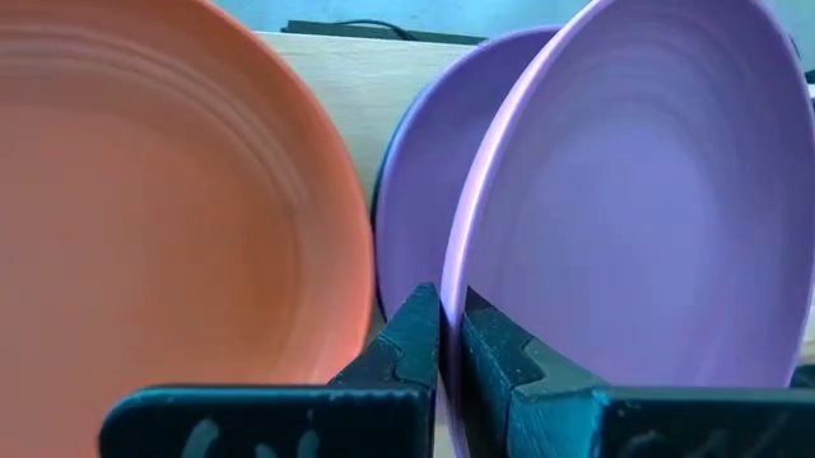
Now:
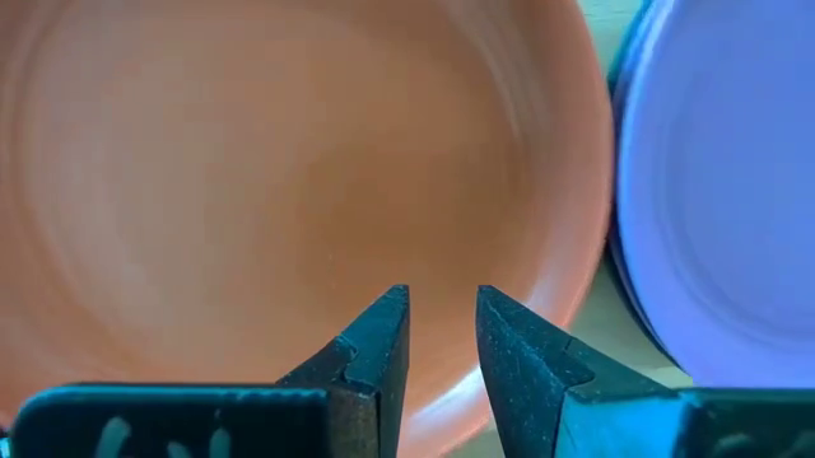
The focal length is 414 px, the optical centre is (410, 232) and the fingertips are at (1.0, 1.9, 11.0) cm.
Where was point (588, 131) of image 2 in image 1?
[348, 217]
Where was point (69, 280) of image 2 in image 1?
out of view
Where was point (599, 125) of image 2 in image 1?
[356, 209]
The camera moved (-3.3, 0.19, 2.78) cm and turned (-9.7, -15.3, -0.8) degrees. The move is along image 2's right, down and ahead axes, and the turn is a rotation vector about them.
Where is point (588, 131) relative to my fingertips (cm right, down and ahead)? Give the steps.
Same point in image 1: (348, 217)
Lens distortion: small
With the camera's turn undone = (348, 217) rotated by (9.7, 15.3, 0.8) degrees = (460, 145)
Disparity in x = 460 - 588 = -128 px
Pixels from centre = 460 - 410 = 50 px
Depth = (focal length * move right - pixels from centre * move ahead) / disparity = (414 * (-3.3) - 50 * 2.78) / (-128) = (-1366.2 - 139) / (-128) = -1505.2 / (-128) = 11.8 cm
Right of the camera = (x - centre x) * depth / focal length = (588 - 410) * 11.8 / 414 = 5.1 cm
Down from the camera = (y - centre y) * depth / focal length = (131 - 232) * 11.8 / 414 = -2.9 cm
From the fingertips = (right, down, depth) - fingertips = (5.1, -2.9, 11.8) - (1.0, 1.9, 11.0) = (4.1, -4.8, 0.8) cm
Would the fingertips close on that exact spot? no
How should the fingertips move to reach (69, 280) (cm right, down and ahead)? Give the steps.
Same point in image 1: out of view, so can't triangulate
Depth: about 14.6 cm
Right of the camera: about -12.2 cm
Down from the camera: about 1.7 cm
From the fingertips = (right, down, depth) - fingertips = (-12.2, 1.7, 14.6) - (1.0, 1.9, 11.0) = (-13.2, -0.2, 3.6) cm
Would the fingertips close on that exact spot? no
